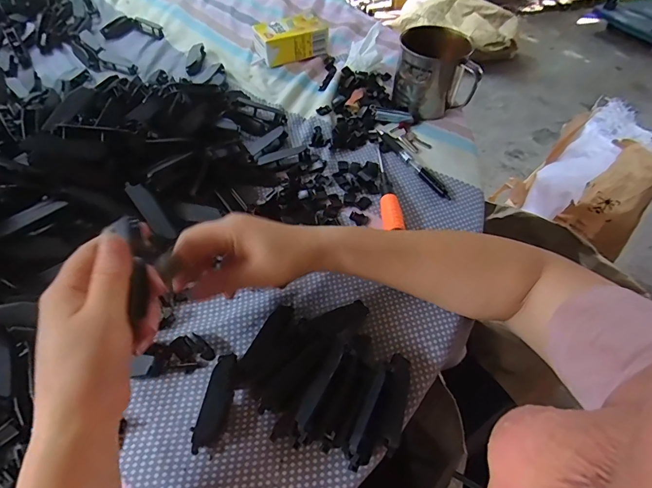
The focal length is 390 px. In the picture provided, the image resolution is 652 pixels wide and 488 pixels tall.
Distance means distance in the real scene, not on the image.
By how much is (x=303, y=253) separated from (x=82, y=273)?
0.15 meters

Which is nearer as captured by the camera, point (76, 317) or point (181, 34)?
point (76, 317)

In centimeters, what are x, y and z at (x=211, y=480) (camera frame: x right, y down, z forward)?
(-8.3, 17.0, 27.9)

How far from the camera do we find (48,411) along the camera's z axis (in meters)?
0.20

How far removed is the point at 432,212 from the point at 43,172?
39.3cm

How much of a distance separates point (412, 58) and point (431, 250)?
0.980 ft

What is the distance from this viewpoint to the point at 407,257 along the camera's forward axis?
0.32m

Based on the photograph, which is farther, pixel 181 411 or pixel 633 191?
pixel 633 191

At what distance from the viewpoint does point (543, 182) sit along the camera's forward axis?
1.04m

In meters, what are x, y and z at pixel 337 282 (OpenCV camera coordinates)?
(0.011, 0.037, 0.378)

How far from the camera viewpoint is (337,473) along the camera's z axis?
0.938ft

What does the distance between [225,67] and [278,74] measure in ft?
0.28

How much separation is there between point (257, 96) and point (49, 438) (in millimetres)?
488

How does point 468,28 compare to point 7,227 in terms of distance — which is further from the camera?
point 468,28

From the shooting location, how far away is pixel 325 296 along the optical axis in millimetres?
371

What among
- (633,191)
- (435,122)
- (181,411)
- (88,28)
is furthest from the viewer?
(633,191)

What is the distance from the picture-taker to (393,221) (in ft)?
1.34

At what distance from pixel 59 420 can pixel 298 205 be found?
11.52 inches

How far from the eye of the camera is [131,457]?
0.933 ft

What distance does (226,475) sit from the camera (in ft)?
0.92

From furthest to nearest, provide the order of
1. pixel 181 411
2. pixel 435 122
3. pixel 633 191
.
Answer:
1. pixel 633 191
2. pixel 435 122
3. pixel 181 411

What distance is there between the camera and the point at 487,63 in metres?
2.34

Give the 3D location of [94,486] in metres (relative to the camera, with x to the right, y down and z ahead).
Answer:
(-0.126, 0.132, 0.211)
